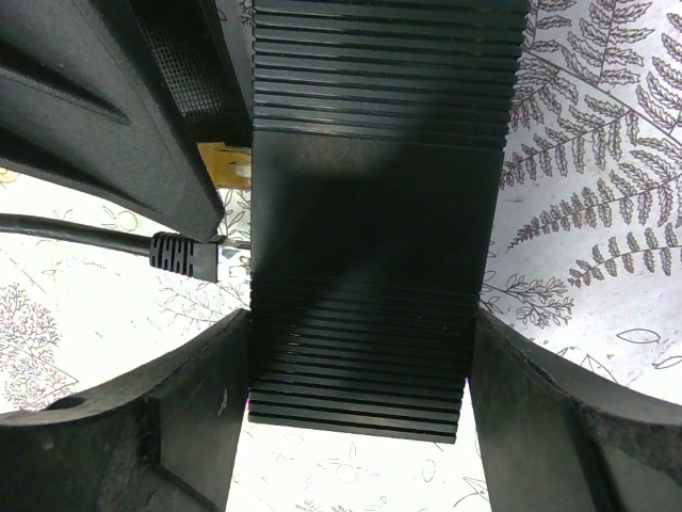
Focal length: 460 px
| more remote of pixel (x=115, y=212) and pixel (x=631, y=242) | pixel (x=115, y=212) |
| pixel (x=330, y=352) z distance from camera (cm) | 13.5 |
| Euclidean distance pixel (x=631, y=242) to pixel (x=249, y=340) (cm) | 11.9 |
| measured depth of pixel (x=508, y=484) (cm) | 9.7 |
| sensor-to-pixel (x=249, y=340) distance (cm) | 13.7 |
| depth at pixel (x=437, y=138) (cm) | 11.5 |
